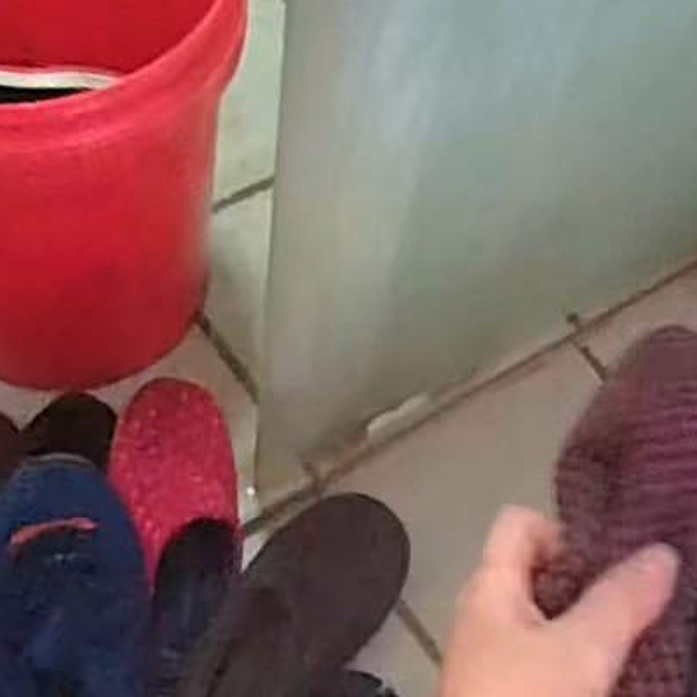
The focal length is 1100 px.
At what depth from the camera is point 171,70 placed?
0.69m

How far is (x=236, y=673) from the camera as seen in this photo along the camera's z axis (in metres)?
0.84

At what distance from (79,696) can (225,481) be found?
20.1 centimetres

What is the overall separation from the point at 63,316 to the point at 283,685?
35.8 cm

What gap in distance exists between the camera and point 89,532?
30.62 inches

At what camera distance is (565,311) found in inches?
41.13

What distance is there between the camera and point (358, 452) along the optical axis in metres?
0.96

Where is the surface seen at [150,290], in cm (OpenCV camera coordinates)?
(-17.1, -5.0, 94.2)

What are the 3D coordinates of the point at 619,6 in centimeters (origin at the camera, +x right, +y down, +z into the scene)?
(15.5, -19.6, 67.9)

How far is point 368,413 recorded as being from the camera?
93.8cm

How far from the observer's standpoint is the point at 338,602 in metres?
0.94

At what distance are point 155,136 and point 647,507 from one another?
1.409ft

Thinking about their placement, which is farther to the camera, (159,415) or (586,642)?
(159,415)

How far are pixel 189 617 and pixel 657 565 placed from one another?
0.50m

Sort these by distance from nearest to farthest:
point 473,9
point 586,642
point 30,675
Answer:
1. point 586,642
2. point 473,9
3. point 30,675

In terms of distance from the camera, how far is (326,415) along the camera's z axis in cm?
88.5

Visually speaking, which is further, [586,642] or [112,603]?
[112,603]

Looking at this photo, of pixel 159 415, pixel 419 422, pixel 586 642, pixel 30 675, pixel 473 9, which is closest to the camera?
pixel 586 642

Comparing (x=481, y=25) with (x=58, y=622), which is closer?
(x=481, y=25)

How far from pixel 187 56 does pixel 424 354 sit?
339mm

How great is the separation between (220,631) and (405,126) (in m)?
0.41

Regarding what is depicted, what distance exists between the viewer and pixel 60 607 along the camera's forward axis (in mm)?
761

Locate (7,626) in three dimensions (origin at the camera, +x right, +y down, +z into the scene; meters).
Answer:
(-0.242, 0.197, 0.746)
